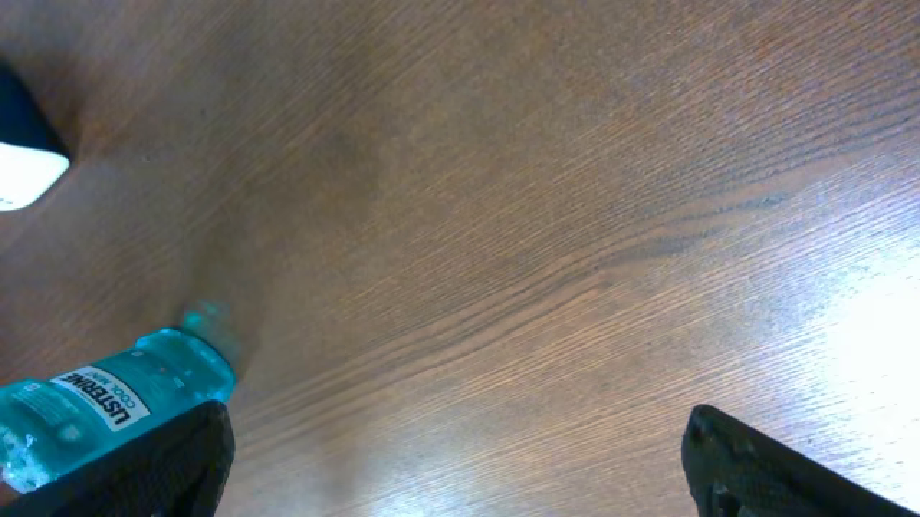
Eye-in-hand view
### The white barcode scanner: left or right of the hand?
Left.

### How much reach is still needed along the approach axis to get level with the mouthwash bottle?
12.7 cm.

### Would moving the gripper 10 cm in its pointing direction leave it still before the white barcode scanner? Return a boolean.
True

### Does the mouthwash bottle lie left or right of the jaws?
Left.

